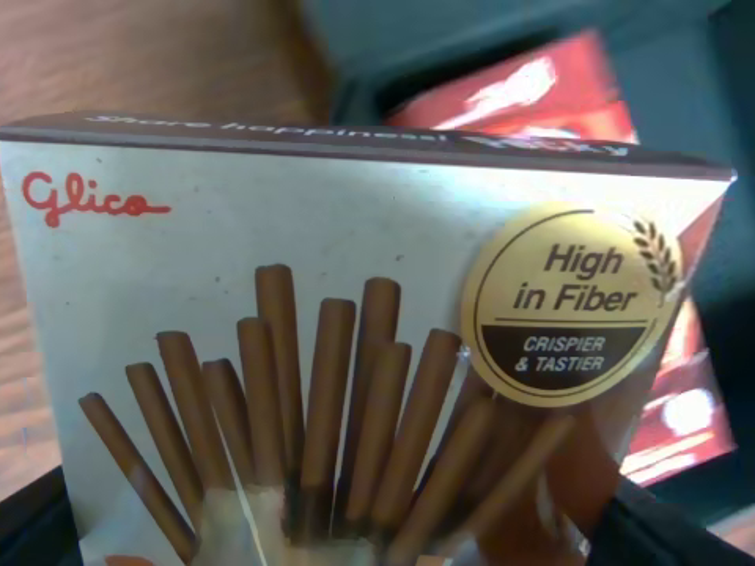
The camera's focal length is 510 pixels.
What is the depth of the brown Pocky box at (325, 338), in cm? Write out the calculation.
True size ≈ 7.8 cm
Edges: (38, 338), (664, 338)
Size in pixels = 664 - 38 = 626 px
Depth = focal length · true size / size in pixels = 510 · 7.8 / 626 = 6.4 cm
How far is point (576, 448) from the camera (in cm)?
6.7
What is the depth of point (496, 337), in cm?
6.1
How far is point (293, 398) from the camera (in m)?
0.06
